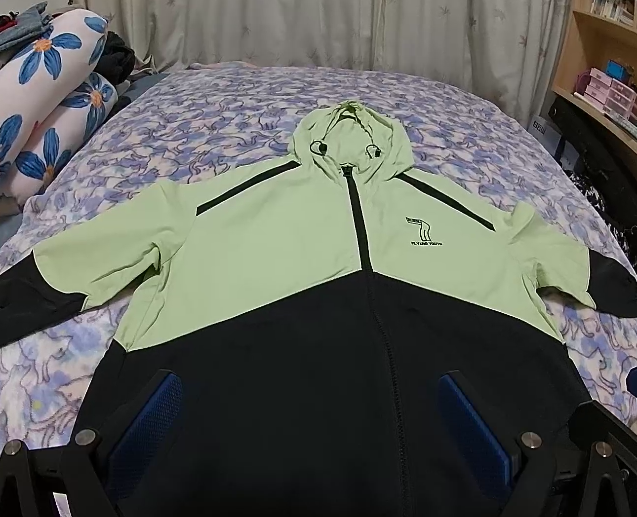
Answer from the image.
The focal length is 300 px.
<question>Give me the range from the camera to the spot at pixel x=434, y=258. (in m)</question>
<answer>It's roughly 0.401 m from the lens.</answer>
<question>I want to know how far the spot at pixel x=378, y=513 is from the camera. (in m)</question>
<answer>Depth: 0.172 m.</answer>
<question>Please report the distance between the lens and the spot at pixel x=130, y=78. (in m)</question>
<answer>It's 1.025 m away.</answer>
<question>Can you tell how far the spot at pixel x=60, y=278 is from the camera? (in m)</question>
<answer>Maybe 0.318 m.</answer>
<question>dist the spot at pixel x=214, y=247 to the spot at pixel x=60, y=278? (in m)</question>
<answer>About 0.242 m apart.</answer>
